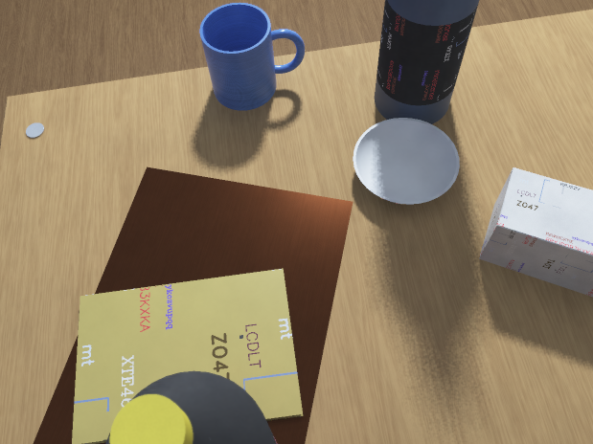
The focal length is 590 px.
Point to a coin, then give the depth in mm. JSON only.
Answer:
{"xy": [34, 130], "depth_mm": 698}

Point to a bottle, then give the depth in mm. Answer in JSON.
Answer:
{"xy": [193, 439], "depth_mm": 246}

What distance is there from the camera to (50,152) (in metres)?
0.684

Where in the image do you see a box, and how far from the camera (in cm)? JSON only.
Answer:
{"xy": [567, 234], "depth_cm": 52.9}

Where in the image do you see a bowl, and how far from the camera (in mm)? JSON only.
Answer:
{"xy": [406, 161], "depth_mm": 653}

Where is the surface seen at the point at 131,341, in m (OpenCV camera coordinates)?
(-0.158, 0.114, 0.562)

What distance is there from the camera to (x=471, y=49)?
2.404 ft

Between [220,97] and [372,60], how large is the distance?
19.5 centimetres

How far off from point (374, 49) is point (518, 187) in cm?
28.4

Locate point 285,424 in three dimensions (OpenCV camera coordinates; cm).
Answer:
(-1.0, 18.0, 53.1)

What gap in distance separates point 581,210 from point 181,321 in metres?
0.383

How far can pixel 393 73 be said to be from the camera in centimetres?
61.8

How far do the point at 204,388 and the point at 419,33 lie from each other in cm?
40.3

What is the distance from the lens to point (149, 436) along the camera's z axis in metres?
0.231

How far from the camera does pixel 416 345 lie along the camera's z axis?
56.1cm

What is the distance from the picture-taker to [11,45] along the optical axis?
5.822 feet

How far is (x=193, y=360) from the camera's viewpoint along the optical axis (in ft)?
1.808

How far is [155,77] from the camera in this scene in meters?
0.733
